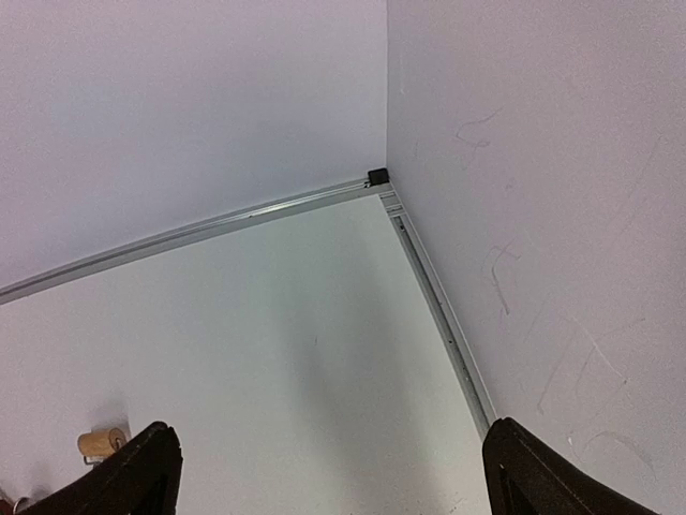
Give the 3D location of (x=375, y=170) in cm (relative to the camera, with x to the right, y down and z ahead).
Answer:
(6.6, -14.3, 58.6)

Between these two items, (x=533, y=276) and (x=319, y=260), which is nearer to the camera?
(x=533, y=276)

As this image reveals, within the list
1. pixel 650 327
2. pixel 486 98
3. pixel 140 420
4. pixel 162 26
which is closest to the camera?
pixel 650 327

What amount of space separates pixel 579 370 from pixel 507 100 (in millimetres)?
204

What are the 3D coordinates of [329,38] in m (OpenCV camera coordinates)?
(-0.007, -0.267, 0.395)

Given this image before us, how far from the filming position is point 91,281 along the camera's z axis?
488mm

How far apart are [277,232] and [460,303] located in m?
0.259

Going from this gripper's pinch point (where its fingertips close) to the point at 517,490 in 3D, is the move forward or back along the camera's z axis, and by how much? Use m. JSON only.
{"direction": "back", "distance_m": 0.023}

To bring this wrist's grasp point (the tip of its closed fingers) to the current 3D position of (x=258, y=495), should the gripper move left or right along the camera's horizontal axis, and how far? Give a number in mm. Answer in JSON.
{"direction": "left", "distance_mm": 79}

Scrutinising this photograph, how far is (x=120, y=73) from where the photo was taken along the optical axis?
0.347 metres

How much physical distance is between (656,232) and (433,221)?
0.305 meters

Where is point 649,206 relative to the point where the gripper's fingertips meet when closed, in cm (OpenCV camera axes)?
(15.4, -7.7, 4.3)

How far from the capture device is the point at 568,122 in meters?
0.180

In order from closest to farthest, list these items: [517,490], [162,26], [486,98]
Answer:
[517,490] → [486,98] → [162,26]

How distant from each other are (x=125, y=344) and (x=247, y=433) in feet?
0.679

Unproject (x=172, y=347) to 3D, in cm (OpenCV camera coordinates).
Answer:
(-20.2, 11.0, 41.9)

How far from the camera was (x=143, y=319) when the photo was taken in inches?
17.50

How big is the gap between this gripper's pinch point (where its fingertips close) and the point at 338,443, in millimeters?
283

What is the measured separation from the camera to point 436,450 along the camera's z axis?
12.92 inches

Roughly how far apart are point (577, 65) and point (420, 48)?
0.724ft

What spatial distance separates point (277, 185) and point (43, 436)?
515mm

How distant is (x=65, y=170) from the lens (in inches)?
16.43

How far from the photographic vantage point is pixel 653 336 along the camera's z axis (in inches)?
5.75

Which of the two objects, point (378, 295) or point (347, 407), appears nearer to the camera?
point (347, 407)

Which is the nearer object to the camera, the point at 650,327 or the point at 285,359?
the point at 650,327

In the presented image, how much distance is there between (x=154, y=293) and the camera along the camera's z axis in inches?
18.32

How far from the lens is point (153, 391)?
1.268 feet
